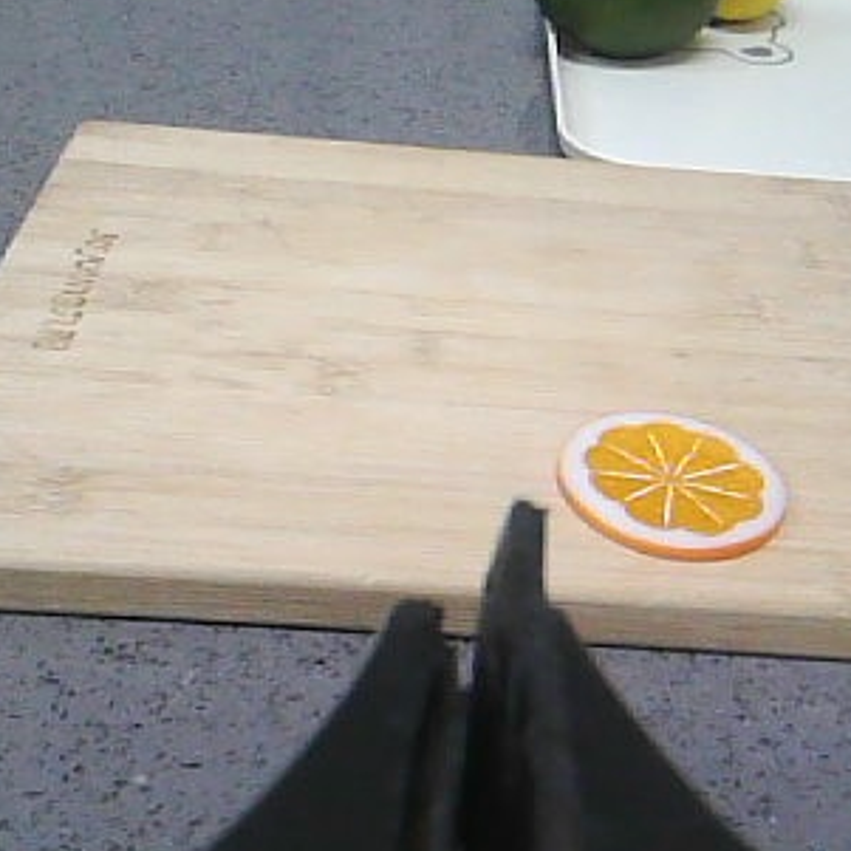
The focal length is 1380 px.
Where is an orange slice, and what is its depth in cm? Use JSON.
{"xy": [674, 487], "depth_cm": 35.1}
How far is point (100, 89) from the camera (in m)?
0.577
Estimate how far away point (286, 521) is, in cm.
33.3
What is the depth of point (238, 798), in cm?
28.3
